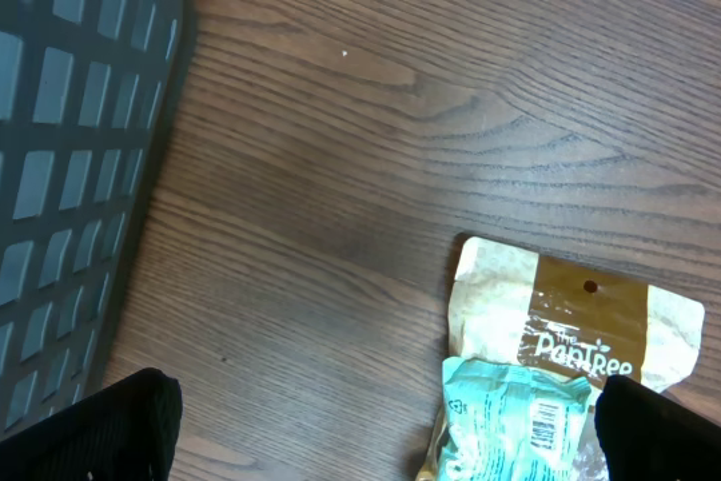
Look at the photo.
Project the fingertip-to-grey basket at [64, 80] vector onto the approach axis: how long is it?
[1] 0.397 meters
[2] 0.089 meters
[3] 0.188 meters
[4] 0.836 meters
2
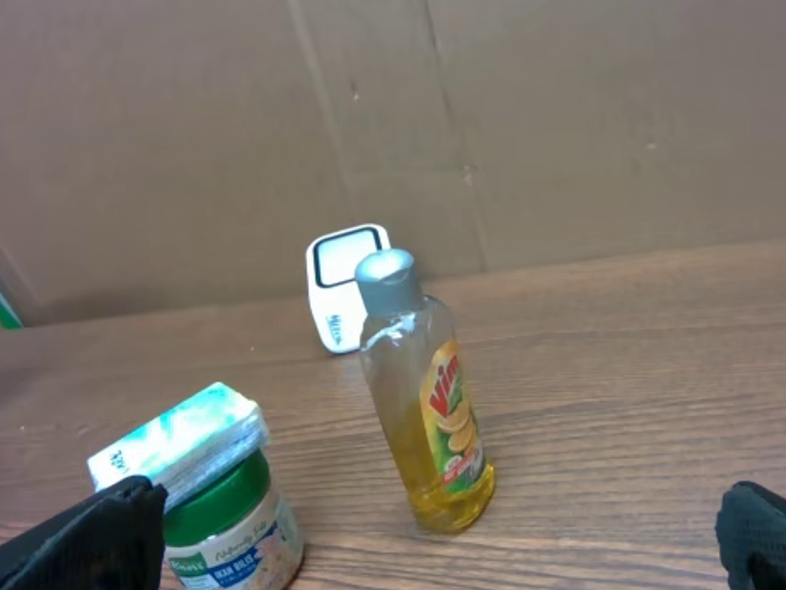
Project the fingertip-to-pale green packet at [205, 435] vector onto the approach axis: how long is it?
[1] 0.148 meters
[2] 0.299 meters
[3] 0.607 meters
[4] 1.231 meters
1
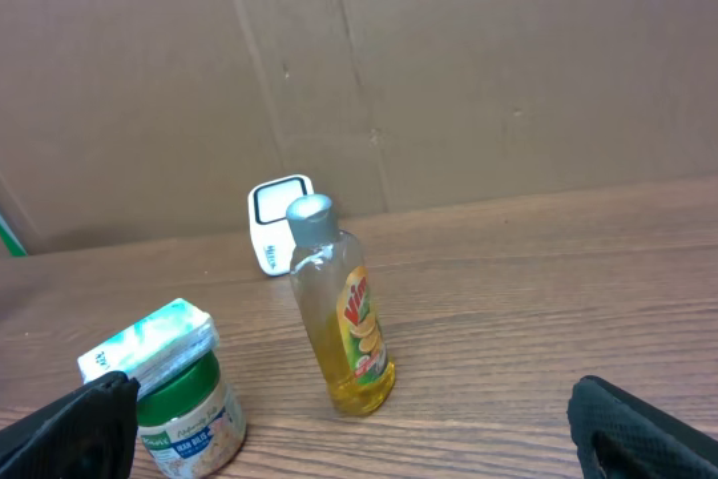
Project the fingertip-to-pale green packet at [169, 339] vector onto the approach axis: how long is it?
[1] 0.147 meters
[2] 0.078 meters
1
